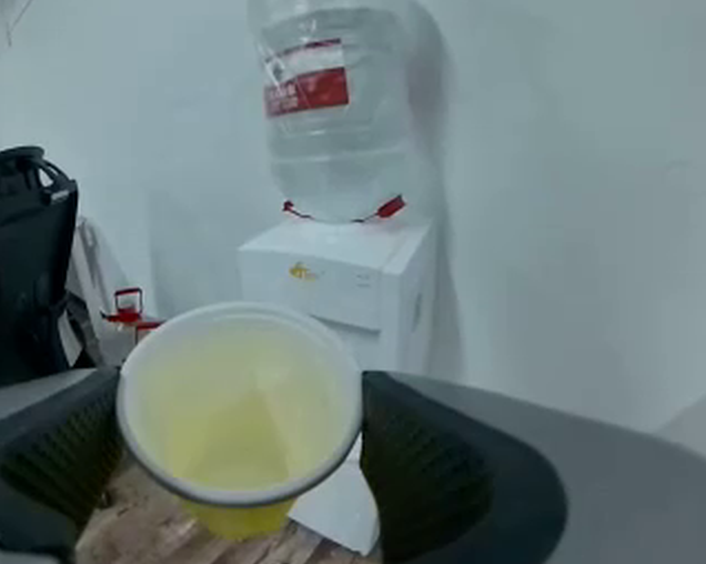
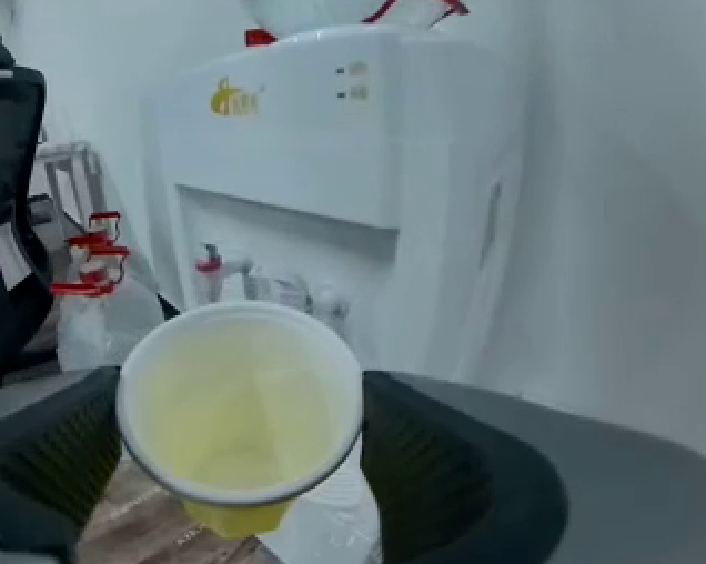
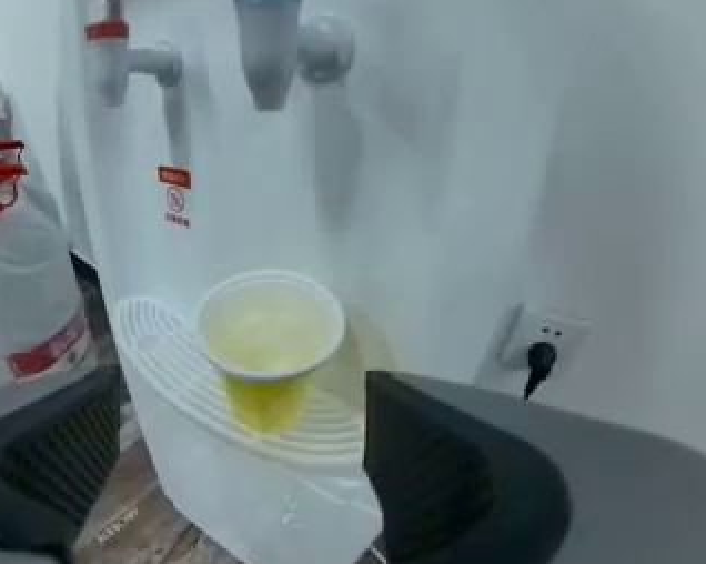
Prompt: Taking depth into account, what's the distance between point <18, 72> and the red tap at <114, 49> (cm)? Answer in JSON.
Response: {"result_cm": 120.0}

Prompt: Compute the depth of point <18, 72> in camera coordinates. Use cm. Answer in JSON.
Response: {"result_cm": 58.9}

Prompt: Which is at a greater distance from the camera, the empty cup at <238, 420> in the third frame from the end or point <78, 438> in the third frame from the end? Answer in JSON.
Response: {"result": "empty cup at <238, 420> in the third frame from the end"}

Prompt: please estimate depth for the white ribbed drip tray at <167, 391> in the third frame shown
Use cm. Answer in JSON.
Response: {"result_cm": 19.5}

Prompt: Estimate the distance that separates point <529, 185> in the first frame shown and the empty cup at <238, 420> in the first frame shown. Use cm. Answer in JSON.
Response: {"result_cm": 64.8}

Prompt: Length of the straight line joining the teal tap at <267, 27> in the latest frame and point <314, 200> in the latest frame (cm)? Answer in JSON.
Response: {"result_cm": 8.5}

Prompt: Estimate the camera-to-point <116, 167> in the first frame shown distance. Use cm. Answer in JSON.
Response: {"result_cm": 106.2}

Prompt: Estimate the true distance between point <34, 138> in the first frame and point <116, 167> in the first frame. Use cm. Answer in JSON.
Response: {"result_cm": 111.7}

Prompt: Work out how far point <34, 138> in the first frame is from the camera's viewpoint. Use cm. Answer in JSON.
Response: {"result_cm": 132.9}

